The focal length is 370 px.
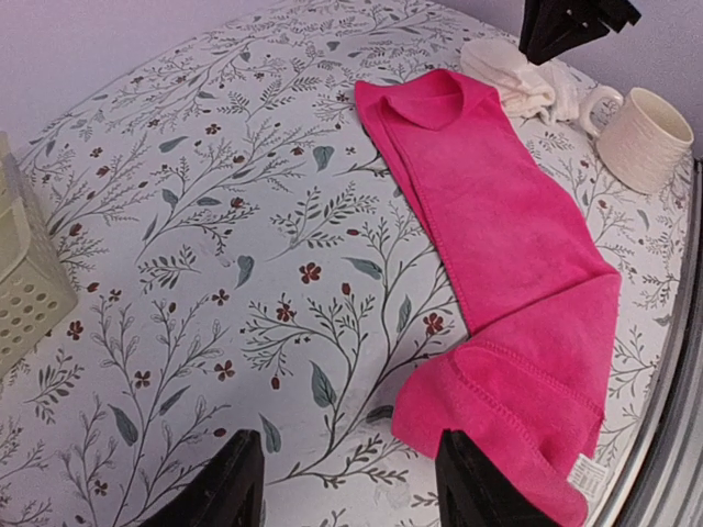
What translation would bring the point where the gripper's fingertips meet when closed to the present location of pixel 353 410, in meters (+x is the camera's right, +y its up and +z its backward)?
(0.003, -0.044, -0.130)

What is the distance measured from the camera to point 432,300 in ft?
0.869

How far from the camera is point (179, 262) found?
275 millimetres

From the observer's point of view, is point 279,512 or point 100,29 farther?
point 100,29

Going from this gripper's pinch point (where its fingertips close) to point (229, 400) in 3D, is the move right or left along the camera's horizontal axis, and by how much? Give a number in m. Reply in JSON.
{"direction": "left", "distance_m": 0.078}

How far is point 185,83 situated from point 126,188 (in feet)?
0.575

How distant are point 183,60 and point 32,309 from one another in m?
0.387

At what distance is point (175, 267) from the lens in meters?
0.272

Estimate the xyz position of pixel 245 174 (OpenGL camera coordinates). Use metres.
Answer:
(-0.092, 0.076, -0.323)

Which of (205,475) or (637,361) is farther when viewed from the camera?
(637,361)

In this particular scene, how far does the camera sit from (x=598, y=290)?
24.5 cm

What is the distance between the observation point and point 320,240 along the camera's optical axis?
0.944 feet

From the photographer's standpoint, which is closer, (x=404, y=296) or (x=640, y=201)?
(x=404, y=296)

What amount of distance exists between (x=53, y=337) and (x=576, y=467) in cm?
39.3

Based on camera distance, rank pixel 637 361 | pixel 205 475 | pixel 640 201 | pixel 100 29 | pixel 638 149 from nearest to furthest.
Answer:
pixel 205 475 < pixel 637 361 < pixel 638 149 < pixel 640 201 < pixel 100 29

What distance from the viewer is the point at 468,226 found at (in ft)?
0.965

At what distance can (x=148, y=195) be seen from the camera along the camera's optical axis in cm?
31.0

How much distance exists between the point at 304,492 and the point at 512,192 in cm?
29.2

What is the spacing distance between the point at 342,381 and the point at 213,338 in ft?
0.306

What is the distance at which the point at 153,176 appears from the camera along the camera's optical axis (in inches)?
12.69

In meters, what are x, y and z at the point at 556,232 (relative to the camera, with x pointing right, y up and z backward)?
(0.179, 0.023, -0.289)

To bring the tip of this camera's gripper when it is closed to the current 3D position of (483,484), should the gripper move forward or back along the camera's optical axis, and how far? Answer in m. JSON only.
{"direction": "back", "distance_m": 0.029}

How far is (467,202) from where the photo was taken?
308mm

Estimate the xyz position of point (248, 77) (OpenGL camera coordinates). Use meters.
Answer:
(-0.120, 0.219, -0.408)

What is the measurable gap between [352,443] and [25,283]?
9.68 inches

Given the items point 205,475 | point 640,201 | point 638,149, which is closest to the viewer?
point 205,475

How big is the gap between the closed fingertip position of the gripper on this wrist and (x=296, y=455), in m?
0.137
